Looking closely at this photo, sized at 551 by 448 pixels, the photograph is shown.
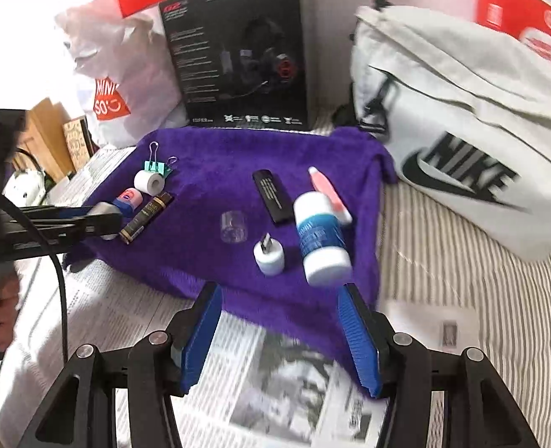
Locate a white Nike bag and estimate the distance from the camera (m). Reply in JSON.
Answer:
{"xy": [464, 137], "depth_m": 0.174}

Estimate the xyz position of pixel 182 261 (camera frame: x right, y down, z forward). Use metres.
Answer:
(-0.088, 0.035, 0.235)

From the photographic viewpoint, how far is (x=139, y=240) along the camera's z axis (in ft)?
0.85

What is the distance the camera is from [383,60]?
20.2 centimetres

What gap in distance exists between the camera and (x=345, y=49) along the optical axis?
32.6 cm

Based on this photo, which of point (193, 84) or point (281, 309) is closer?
point (281, 309)

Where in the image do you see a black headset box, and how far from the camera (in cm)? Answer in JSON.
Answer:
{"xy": [241, 53], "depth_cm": 29.2}

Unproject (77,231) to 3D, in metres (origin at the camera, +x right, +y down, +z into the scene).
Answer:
(-0.150, 0.006, 0.154)

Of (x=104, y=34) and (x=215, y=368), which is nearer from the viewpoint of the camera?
(x=215, y=368)

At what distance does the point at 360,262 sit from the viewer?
7.04 inches

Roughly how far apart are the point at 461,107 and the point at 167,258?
1.036 ft

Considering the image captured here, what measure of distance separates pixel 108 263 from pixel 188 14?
1.099 ft

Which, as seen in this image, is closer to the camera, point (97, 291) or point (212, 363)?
point (212, 363)

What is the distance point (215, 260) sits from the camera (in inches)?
9.13

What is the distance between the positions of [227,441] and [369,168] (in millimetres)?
270

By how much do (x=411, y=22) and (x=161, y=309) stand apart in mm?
357

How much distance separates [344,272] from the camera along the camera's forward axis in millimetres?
181

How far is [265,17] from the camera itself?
0.24 metres

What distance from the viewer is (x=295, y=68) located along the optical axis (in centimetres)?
29.2
